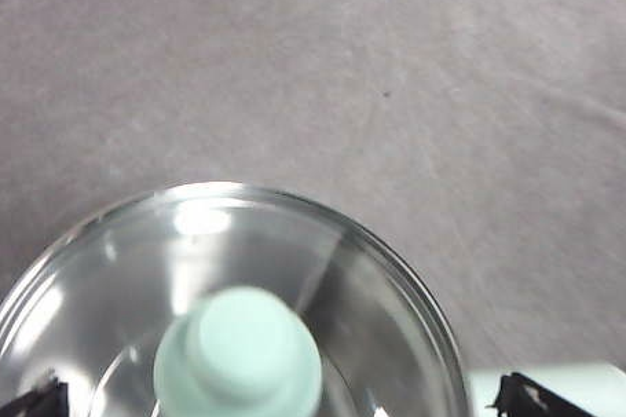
If the knob were turned to face the lid, would it be facing to the left or right in the photo?
A. right B. left

A

If the lid and the knob are sorted by x with reverse=False, which ends up last, the lid or the knob?
A. the lid B. the knob

A

